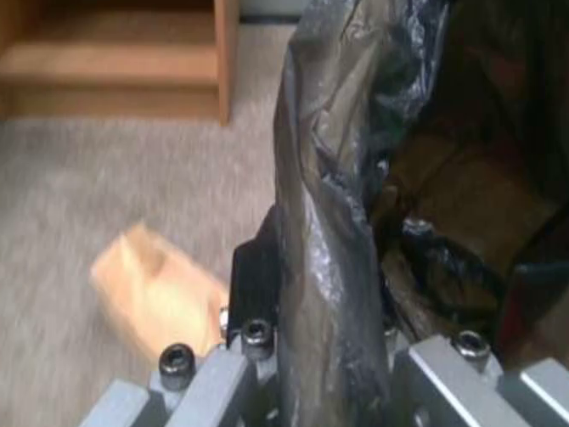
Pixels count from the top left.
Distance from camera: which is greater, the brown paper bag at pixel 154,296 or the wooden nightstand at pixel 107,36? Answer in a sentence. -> The wooden nightstand, it's more distant.
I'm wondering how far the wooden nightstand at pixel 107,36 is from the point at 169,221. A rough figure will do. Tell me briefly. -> Best guess: 14 inches.
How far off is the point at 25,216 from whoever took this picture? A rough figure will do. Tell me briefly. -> 22 inches from the camera.
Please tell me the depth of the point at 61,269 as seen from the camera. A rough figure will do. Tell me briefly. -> Looks like 20 inches.
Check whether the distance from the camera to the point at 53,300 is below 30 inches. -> yes
